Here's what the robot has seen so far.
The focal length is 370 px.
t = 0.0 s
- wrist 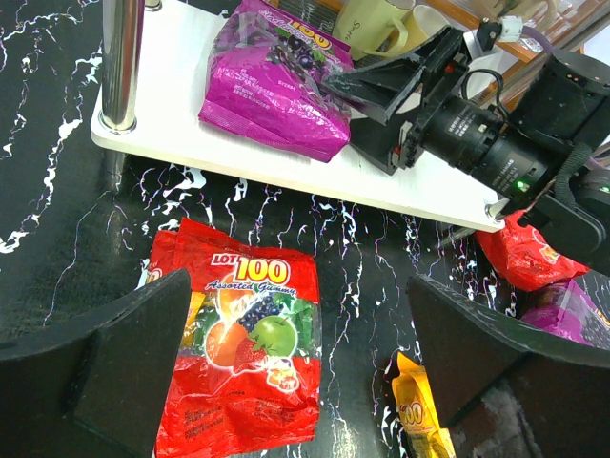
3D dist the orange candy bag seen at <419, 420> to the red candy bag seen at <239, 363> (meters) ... 0.197
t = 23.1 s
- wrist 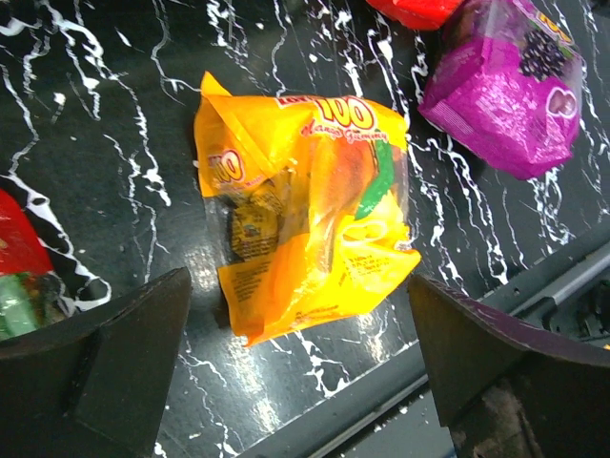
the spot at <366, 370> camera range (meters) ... 0.297
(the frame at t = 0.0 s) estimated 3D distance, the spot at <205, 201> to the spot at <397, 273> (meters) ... 0.251
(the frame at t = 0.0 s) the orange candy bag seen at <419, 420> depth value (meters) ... 0.359
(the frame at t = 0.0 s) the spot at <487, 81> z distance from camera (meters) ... 0.387
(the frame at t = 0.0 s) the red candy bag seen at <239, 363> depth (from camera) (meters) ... 0.282
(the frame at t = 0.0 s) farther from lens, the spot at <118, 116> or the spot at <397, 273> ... spot at <397, 273>
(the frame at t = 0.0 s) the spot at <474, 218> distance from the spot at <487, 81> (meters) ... 0.170
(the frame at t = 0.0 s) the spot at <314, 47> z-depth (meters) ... 0.375
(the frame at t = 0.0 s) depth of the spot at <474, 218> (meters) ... 0.478
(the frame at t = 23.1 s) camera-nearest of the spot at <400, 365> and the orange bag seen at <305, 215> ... orange bag seen at <305, 215>
